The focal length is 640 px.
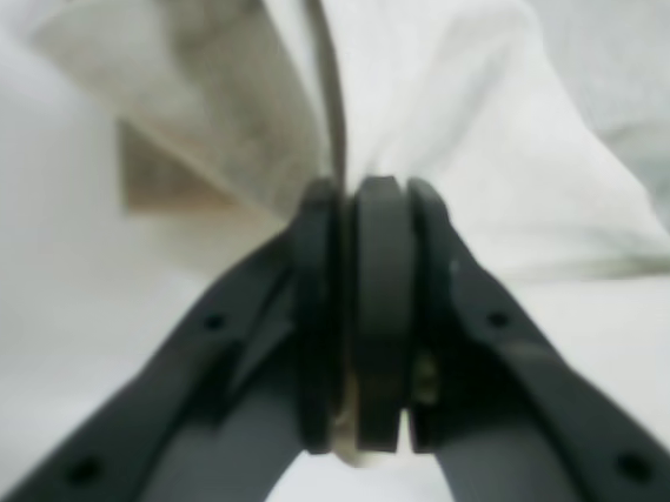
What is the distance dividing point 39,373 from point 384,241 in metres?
0.160

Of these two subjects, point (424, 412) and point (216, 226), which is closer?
point (424, 412)

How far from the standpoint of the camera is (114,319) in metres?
0.209

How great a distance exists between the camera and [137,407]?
0.235ft

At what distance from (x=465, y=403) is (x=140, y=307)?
0.474ft

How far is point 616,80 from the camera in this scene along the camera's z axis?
0.177 m

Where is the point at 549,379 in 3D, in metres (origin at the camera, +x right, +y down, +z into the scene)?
(0.025, 0.015, 0.073)

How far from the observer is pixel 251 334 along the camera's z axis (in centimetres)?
8.5

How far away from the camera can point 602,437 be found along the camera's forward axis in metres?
0.065

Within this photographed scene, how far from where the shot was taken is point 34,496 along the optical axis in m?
0.061

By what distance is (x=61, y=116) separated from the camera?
21.3cm

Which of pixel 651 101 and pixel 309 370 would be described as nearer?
pixel 309 370

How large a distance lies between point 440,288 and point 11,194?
175mm

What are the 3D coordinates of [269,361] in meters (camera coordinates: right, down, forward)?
(-0.009, 0.015, 0.085)

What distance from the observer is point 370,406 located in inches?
3.83

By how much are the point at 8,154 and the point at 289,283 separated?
0.526 ft

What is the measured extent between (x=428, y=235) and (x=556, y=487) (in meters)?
0.046

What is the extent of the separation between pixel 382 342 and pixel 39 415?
0.533ft

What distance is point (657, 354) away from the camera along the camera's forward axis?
0.171 meters

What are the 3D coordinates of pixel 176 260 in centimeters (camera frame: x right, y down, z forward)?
(-5.0, 0.3, 20.5)
